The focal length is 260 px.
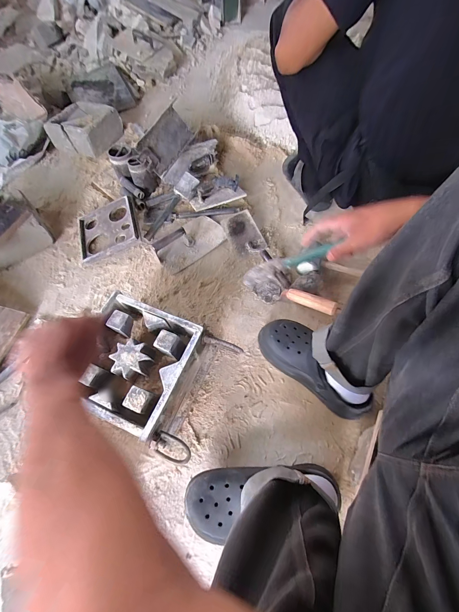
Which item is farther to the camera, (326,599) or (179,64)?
(179,64)

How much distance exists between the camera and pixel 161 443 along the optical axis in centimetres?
50.3

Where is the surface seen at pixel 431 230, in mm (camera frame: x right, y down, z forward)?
(200, -74, 262)

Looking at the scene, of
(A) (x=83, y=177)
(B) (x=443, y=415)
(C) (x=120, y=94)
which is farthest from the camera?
(C) (x=120, y=94)

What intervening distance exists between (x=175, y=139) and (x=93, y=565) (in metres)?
0.945

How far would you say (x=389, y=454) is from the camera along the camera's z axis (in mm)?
358

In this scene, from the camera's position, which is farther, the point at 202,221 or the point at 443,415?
the point at 202,221

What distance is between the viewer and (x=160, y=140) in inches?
30.57

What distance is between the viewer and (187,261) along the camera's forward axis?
0.781 m

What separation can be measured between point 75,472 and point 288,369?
0.489 m

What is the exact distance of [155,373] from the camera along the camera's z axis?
0.564 m

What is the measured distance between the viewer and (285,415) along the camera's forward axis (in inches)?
22.65

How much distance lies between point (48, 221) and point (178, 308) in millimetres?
563

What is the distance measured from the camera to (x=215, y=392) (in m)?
0.615

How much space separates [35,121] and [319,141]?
3.372ft

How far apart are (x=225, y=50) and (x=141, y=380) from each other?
166.5 cm

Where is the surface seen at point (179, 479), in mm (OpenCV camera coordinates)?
(-101, 354, 539)

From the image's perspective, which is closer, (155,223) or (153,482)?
(153,482)

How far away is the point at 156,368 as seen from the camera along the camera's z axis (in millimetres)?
569

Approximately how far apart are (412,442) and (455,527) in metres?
0.083

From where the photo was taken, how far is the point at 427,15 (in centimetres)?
56.2

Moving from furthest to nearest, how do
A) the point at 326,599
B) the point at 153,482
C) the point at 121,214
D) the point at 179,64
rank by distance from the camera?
1. the point at 179,64
2. the point at 121,214
3. the point at 153,482
4. the point at 326,599

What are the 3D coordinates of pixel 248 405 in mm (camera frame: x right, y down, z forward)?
(44, 223, 593)
